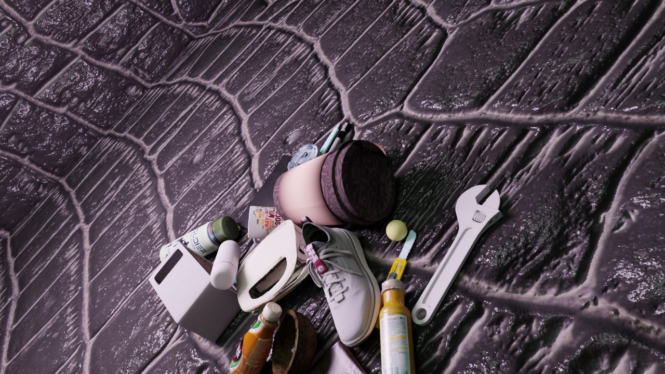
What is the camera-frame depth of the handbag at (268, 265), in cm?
97.6
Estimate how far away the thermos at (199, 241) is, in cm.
126.6
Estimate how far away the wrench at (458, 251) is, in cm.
81.9
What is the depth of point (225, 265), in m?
1.033
